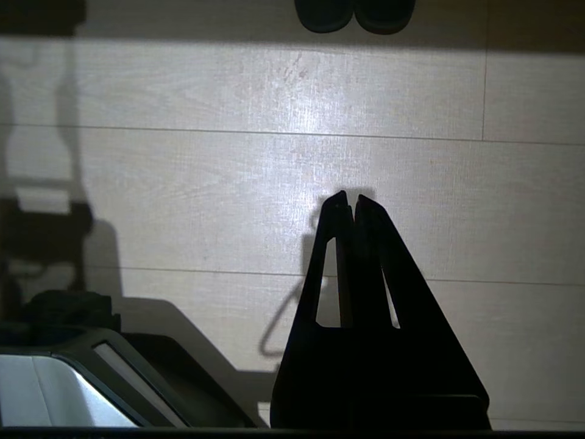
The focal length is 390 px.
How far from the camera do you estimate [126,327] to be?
57.4 centimetres

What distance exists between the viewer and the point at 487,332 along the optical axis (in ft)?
1.751

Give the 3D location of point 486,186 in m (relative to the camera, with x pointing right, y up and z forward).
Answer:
(0.270, 0.046, 0.527)

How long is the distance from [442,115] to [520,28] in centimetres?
16.0

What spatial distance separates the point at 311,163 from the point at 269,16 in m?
0.209

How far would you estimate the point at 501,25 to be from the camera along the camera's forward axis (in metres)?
0.517

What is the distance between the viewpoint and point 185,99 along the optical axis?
55.5 cm

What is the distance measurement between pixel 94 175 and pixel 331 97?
1.140 feet

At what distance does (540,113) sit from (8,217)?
761mm

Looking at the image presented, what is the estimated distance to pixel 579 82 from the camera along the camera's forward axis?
20.16 inches

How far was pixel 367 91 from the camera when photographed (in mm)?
535

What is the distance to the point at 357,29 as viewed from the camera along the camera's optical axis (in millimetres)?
533

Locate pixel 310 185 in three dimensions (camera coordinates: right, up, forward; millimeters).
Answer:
(25, 47, 546)

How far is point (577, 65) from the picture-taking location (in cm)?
51.1

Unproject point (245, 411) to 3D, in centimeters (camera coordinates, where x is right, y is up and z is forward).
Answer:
(-6.7, -27.4, 56.4)

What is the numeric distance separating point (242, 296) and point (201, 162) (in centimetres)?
19.5

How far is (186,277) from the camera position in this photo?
1.850 ft

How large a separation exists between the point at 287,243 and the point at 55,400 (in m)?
0.311
